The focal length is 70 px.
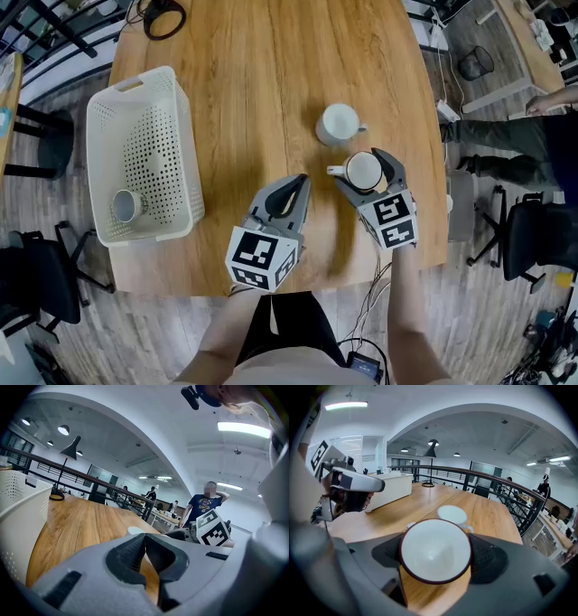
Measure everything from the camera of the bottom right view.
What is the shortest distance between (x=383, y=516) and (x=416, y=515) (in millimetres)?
150

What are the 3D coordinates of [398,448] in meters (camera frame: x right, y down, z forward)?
(-3.038, -4.010, 4.129)

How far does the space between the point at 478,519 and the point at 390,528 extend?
0.39 metres

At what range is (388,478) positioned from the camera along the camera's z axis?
0.28 m

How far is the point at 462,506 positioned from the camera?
0.39 m

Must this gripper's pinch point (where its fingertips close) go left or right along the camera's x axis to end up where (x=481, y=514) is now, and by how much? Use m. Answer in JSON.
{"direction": "right", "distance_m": 0.253}

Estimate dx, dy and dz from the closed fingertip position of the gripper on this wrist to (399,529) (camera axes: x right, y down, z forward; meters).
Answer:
(-0.126, 0.050, 0.102)

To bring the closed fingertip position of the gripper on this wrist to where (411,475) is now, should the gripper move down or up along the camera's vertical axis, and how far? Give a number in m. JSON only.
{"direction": "up", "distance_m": 0.213}

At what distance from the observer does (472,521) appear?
0.28 metres

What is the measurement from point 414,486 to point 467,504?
513mm

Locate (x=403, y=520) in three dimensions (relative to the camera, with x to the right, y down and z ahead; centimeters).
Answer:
(-13.6, 8.2, 24.9)

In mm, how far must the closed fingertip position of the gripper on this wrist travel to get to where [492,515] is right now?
396

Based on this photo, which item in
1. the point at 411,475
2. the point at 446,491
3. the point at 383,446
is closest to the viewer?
the point at 411,475

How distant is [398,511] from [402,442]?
21.375 feet

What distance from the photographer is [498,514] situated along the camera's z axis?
0.34m

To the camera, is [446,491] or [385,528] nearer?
[385,528]

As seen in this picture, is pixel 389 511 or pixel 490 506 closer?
pixel 389 511

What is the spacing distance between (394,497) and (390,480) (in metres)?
0.10

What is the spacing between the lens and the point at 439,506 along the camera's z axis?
1.219ft

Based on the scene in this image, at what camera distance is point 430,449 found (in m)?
0.59

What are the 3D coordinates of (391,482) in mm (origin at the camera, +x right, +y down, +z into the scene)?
(-234, -90, 308)

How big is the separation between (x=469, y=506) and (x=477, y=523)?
0.473 feet

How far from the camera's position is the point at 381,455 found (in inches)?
85.84

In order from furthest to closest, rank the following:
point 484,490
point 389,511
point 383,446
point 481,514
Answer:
point 383,446 → point 484,490 → point 481,514 → point 389,511

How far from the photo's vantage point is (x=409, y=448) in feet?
14.36

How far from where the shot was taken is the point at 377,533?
173 millimetres

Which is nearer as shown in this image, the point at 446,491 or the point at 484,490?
the point at 446,491
